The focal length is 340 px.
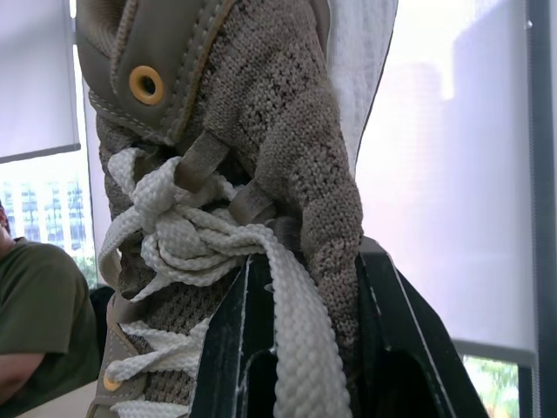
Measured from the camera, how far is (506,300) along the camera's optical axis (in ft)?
1.883

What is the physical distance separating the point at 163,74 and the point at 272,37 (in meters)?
0.028

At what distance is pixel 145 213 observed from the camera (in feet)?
0.282

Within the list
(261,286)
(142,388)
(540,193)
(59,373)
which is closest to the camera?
(261,286)

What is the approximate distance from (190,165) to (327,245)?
0.130 ft

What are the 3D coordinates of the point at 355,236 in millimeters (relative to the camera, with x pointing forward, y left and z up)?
(72, -16, -5)

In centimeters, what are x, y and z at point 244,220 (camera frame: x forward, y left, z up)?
(8.5, 0.9, -0.2)

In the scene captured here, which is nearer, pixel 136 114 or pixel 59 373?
pixel 136 114

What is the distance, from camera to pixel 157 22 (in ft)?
0.250

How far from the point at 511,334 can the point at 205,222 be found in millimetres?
675

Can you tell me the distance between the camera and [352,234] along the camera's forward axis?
7.1 cm

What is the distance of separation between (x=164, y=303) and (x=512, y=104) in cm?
65.7

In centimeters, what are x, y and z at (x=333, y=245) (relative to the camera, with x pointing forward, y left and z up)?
(7.0, -1.1, -0.7)

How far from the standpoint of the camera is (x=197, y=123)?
8.4 cm

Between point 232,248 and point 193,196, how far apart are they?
0.017 meters

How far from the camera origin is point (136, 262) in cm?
9.6

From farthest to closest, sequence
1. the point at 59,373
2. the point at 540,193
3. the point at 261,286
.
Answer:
1. the point at 59,373
2. the point at 540,193
3. the point at 261,286

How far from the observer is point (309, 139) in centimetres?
7.1

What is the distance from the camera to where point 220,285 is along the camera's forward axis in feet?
0.288

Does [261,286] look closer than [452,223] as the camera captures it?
Yes

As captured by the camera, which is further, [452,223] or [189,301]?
[452,223]

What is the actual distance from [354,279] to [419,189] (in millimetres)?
622

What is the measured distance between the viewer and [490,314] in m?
0.588
